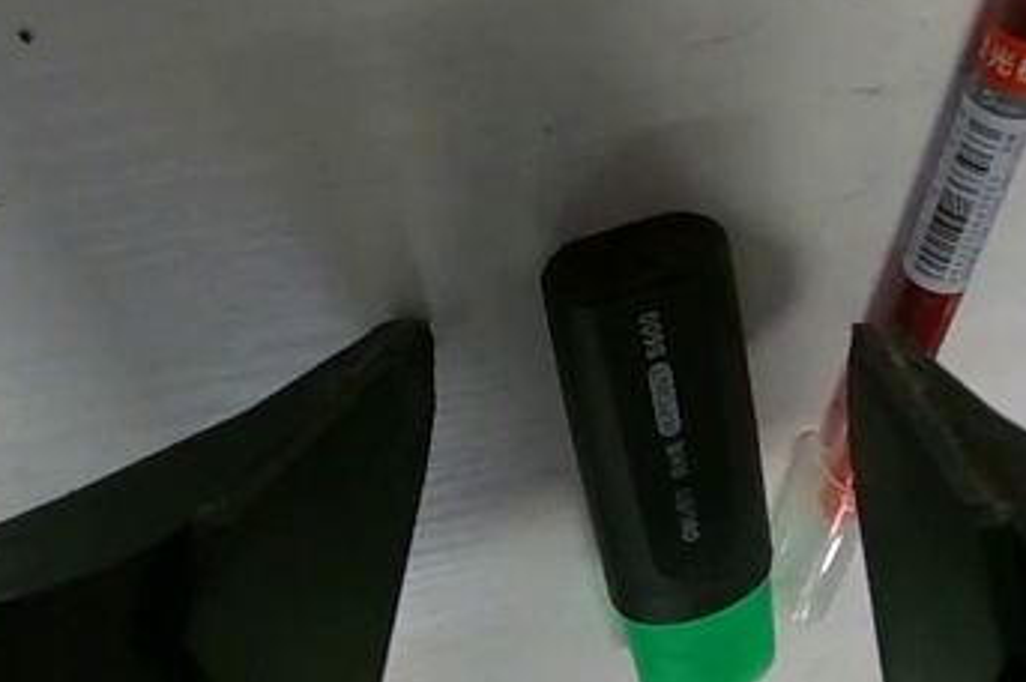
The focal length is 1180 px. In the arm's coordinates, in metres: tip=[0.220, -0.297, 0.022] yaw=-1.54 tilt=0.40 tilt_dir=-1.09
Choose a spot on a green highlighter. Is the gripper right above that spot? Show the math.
Green highlighter: at (644, 300)
Where the gripper would land: (635, 346)
Error right in the picture ≈ 0.001 m
Error up in the picture ≈ 0.008 m
Picture right, in the arm's axes = (cos(yaw), sin(yaw)) = (cos(-1.54), sin(-1.54)) = (0.031, -1.000)
Picture up, in the arm's axes = (-sin(yaw), cos(yaw)) = (1.000, 0.031)
Move = error right · picture right + error up · picture up = 0.001 · (0.031, -1.000) + 0.008 · (1.000, 0.031) = (0.008, -0.001) m
New position = tip + move = (0.220, -0.297) + (0.008, -0.001) = (0.228, -0.298) m
Distance to move = √(0.008² + (-0.001)²) = 0.008 m
Lined up (within 0.02 m)? 0.008 < 0.02, so yes
